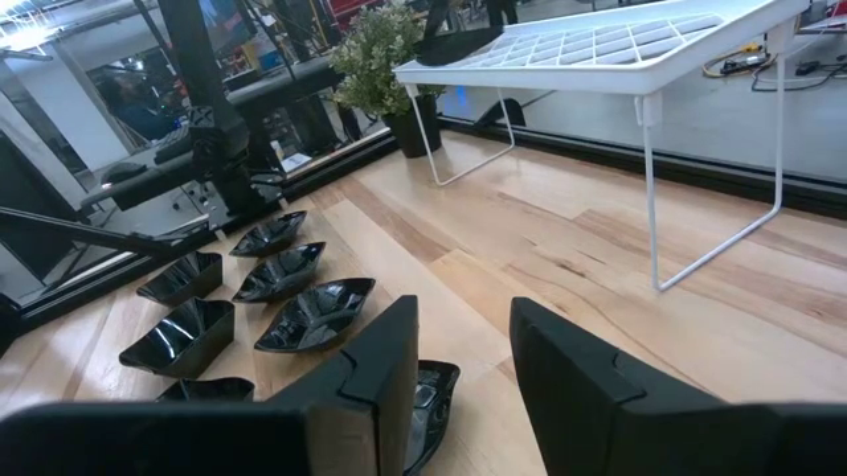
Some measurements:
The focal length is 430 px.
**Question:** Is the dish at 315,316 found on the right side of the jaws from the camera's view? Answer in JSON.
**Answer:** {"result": false}

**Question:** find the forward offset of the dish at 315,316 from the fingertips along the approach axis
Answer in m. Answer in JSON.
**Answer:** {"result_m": 0.224}

